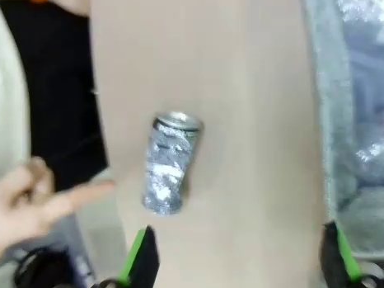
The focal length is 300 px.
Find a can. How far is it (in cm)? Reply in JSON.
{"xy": [168, 163], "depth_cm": 31.6}
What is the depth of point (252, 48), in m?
0.307
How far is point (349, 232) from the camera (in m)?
0.259
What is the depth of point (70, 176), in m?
0.445
